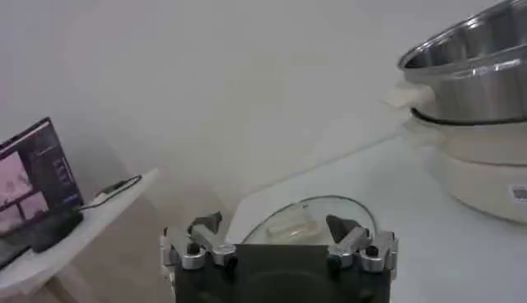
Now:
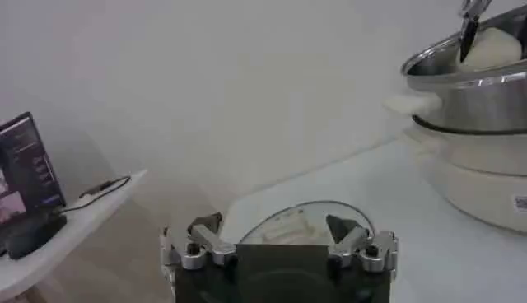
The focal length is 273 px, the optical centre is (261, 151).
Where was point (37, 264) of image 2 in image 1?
[56, 257]
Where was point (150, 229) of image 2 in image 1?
[163, 226]
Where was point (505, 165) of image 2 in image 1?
[501, 156]
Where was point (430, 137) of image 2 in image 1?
[427, 130]
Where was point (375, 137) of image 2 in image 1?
[381, 132]
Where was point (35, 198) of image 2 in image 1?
[56, 197]
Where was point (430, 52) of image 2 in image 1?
[428, 44]
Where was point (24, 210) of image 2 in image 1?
[46, 208]
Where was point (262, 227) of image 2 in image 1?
[267, 223]
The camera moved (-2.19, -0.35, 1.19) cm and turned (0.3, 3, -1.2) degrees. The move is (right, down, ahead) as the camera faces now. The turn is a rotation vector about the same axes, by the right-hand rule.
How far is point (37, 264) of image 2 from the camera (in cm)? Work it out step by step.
Same point in image 1: (56, 257)
Lens distortion: small
Corrected for the turn = (56, 257) rotated by (-0.3, -3, 1.2) degrees = (30, 259)
Parallax in x = 30 − 37 = -7 px, too small to triangulate
Depth by eye ≈ 40.9 cm
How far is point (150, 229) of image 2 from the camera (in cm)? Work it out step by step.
Same point in image 1: (163, 226)
Lens distortion: small
Corrected for the turn = (163, 226) rotated by (-0.3, -3, 1.2) degrees = (145, 227)
Parallax in x = 145 − 150 = -5 px, too small to triangulate
Depth by eye ≈ 90.4 cm
